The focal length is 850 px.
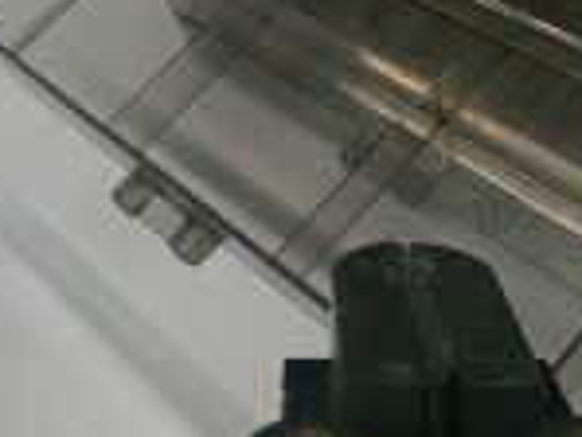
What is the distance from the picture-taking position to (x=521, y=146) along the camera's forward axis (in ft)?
0.749

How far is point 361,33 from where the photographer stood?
248 millimetres

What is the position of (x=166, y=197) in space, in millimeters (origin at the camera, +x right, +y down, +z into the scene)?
(-33, -6, 230)

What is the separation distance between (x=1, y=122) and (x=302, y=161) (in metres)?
0.147

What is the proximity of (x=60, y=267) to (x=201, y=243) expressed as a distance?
5.41 inches

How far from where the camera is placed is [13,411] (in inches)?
12.17

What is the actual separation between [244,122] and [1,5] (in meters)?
0.107

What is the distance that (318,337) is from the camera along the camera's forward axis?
29.2 cm

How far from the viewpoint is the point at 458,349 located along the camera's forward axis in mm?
82

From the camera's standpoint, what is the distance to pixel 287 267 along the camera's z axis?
0.196 m

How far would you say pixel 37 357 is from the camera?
0.319 m

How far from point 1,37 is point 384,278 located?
22.3 cm

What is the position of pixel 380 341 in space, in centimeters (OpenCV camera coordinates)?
(0.9, 1.2, 8.5)

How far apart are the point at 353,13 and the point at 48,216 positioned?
169 mm

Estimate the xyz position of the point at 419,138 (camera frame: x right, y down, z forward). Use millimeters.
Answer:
(37, -23, 243)

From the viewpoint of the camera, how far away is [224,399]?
0.948 feet

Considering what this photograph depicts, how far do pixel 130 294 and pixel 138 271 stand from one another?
0.40 inches

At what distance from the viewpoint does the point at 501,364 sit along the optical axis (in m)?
0.079
